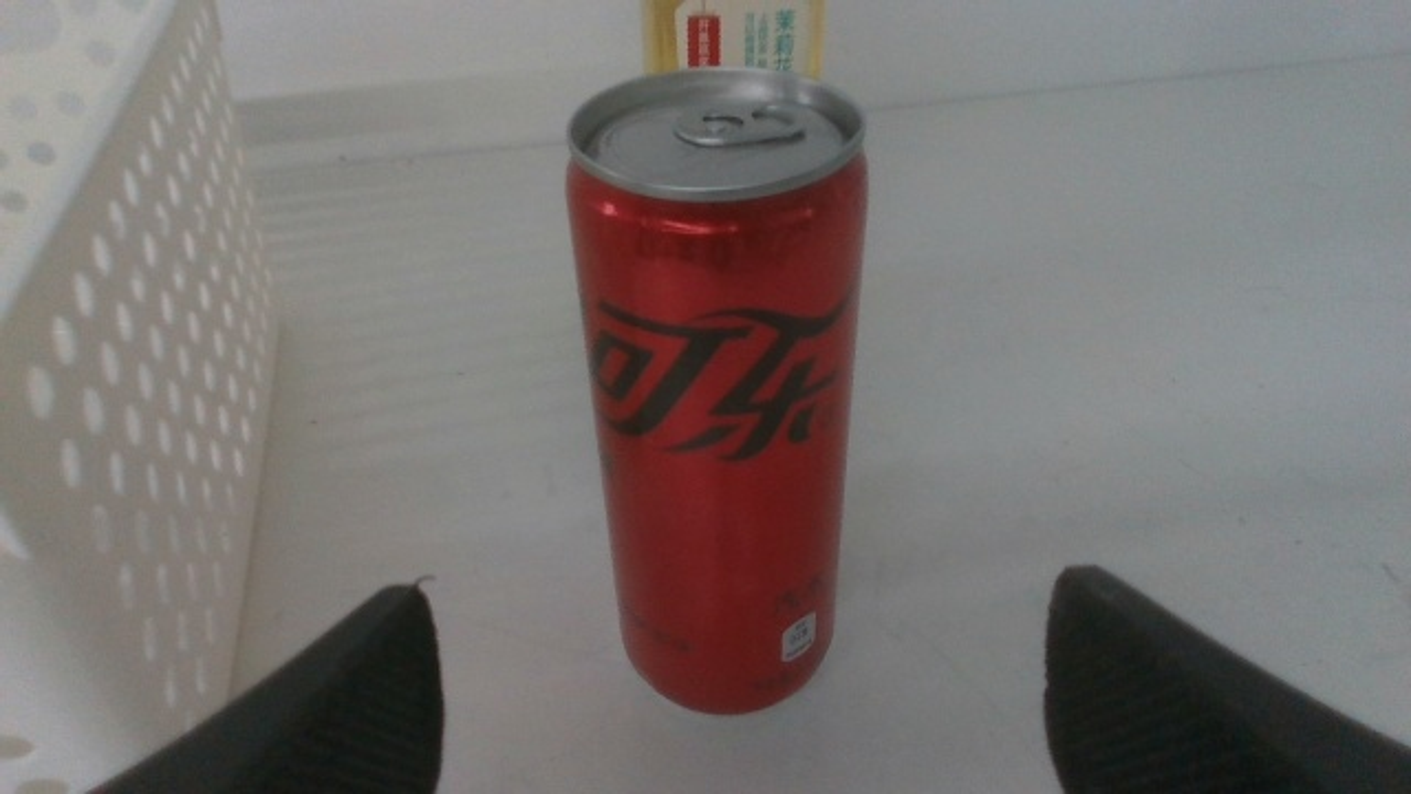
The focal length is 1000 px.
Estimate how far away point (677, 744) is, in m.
0.254
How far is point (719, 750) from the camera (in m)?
0.252
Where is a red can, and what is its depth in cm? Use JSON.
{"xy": [717, 387], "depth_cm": 18.6}
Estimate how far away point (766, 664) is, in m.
0.239
